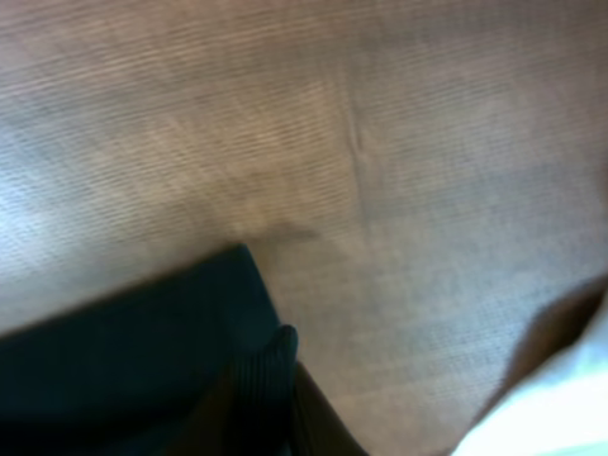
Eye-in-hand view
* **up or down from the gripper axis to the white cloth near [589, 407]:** down
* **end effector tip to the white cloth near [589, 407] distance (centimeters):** 15
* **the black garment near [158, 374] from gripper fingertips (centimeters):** 9
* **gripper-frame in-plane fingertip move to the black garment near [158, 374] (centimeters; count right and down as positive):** -4, 5
